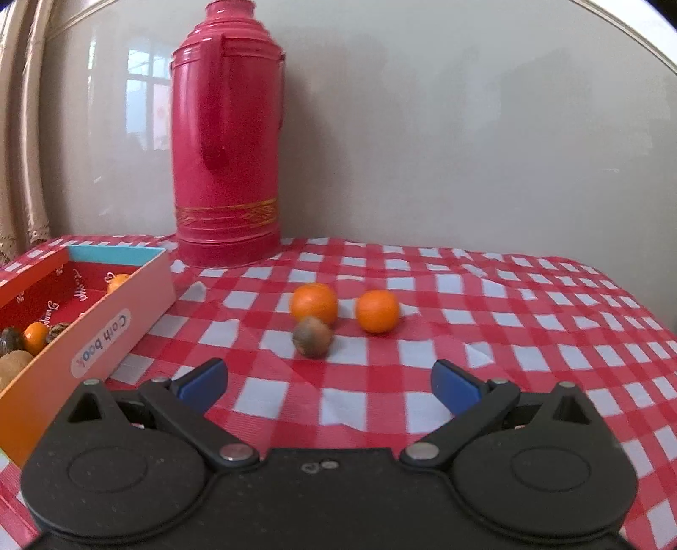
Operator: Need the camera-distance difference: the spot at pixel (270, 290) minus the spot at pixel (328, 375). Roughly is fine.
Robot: 4 in
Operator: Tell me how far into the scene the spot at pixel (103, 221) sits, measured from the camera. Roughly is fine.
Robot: 21 in
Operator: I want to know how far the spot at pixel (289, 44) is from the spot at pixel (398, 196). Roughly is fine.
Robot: 12 in
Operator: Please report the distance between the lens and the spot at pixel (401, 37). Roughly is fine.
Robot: 14 in
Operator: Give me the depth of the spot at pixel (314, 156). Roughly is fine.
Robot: 18 in
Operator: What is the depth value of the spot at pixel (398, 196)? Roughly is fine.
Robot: 18 in
